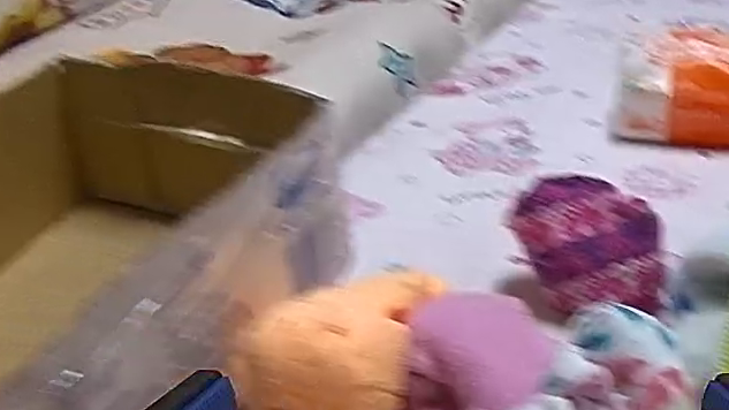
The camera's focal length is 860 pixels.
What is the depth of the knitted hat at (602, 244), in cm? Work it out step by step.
Actual size ≈ 7.2 cm
Edge pixels: (522, 249), (661, 241)
Size in pixels = √((661 − 522)² + (249 − 241)²) = 139 px
Distance = focal length × actual size ÷ size in pixels = 860 × 7.2 ÷ 139 = 44.5 cm
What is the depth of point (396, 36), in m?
1.240
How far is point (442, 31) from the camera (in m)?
1.359
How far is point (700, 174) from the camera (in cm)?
57.3
